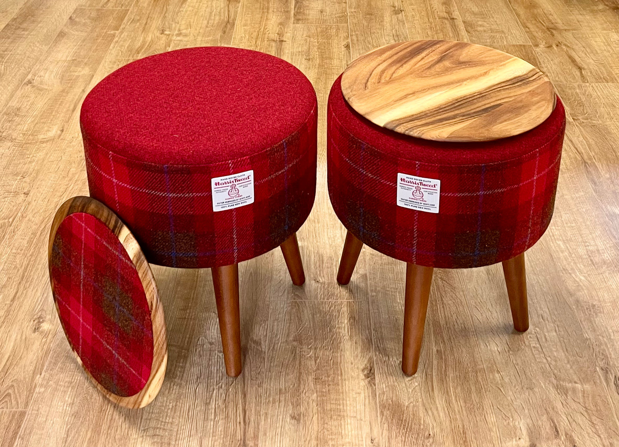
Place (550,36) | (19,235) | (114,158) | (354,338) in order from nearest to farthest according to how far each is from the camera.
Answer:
1. (114,158)
2. (354,338)
3. (19,235)
4. (550,36)

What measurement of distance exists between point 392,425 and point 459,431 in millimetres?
114

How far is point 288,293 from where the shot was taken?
5.01 feet

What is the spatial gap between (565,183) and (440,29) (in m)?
1.04

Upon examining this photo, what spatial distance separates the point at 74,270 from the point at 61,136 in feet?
2.95

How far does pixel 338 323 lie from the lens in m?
1.45

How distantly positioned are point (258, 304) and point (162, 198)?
0.46 metres

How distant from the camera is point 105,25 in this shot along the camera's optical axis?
8.86ft

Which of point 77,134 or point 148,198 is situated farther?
point 77,134

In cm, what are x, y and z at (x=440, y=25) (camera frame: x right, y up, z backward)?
(49, 74, -269)

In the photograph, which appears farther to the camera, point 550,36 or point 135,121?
point 550,36

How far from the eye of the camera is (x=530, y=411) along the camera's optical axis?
126 centimetres

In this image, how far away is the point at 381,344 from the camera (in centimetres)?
140

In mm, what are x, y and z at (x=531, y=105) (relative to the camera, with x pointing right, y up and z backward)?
(354, 188, -1151)

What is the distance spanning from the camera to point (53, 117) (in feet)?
6.98

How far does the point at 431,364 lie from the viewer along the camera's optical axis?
1.36 m

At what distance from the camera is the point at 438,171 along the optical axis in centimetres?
108

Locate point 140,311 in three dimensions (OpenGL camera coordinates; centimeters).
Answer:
(-27, -14, -115)

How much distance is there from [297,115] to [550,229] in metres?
0.80

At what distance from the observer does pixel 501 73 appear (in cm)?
126

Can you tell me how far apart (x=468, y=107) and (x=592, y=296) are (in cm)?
58

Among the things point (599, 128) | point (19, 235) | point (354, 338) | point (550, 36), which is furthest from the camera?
point (550, 36)

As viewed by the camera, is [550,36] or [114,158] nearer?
[114,158]
